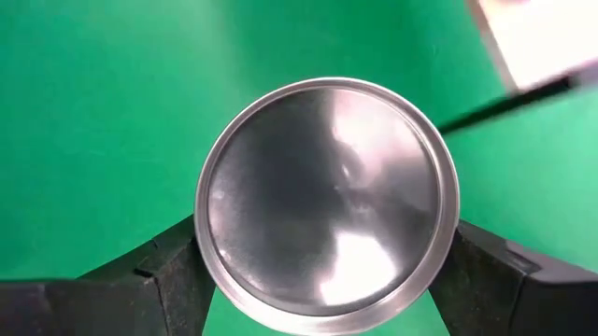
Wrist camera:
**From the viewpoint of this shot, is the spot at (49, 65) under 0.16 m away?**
no

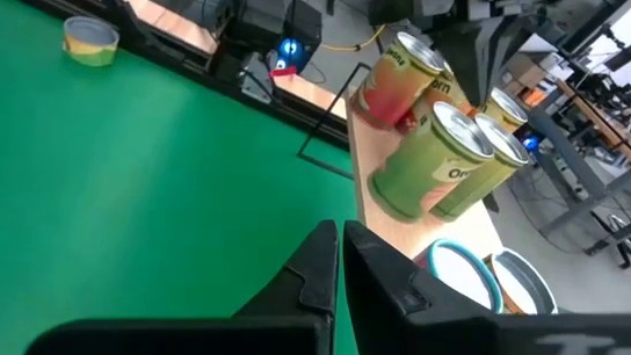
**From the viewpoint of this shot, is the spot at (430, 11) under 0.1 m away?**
no

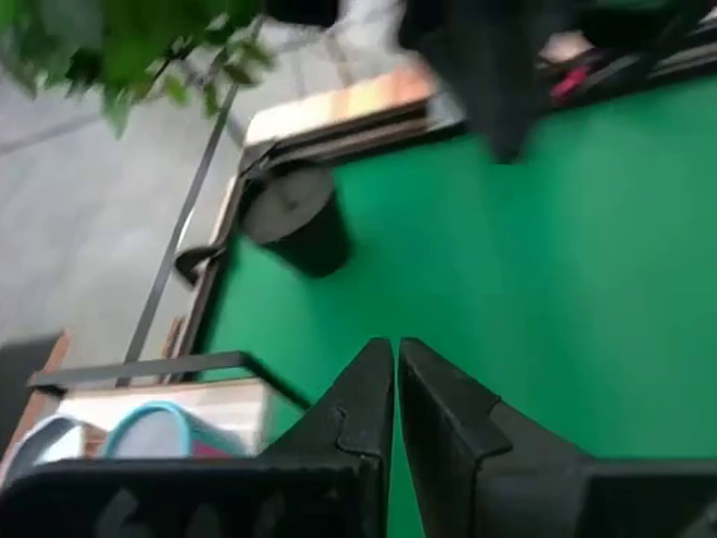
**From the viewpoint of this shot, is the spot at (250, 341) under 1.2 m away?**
yes

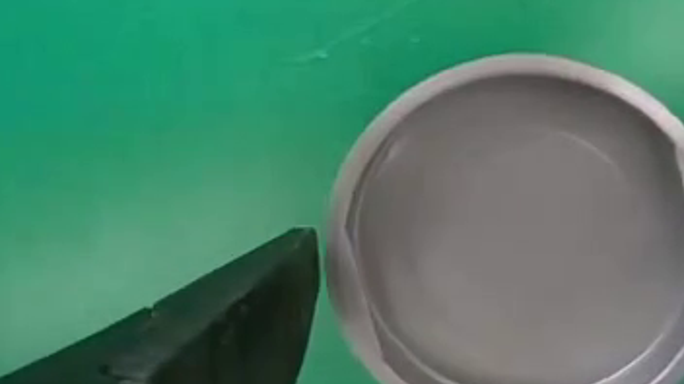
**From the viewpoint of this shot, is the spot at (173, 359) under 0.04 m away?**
no

